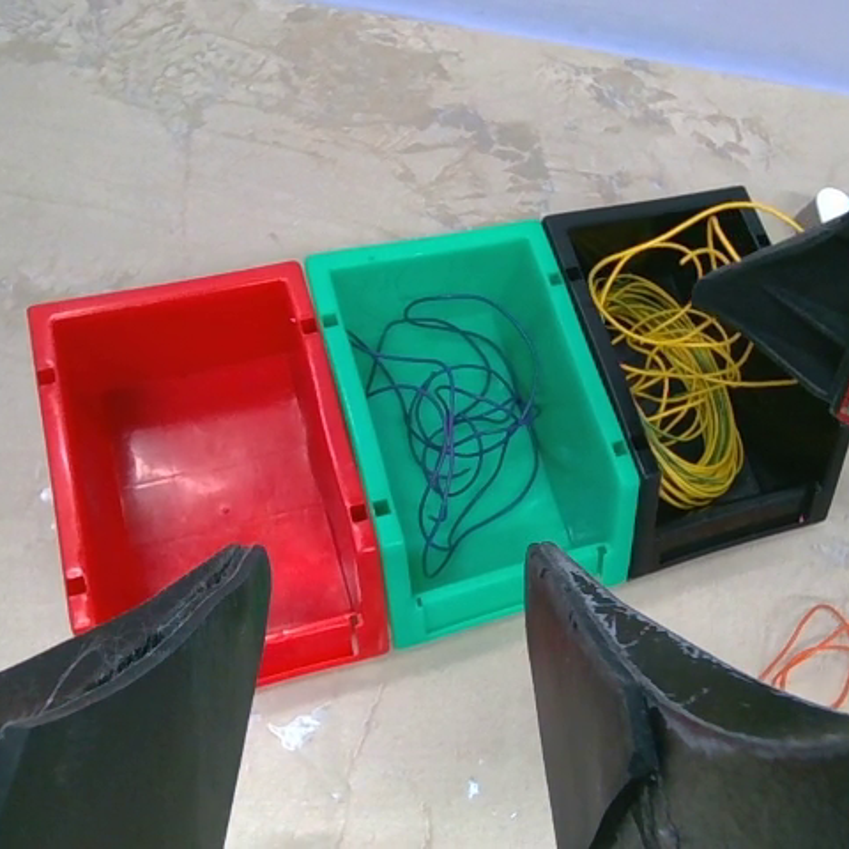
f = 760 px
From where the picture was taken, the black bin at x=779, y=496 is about 15.3 inches away.
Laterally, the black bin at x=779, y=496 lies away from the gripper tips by 7.3 inches right.
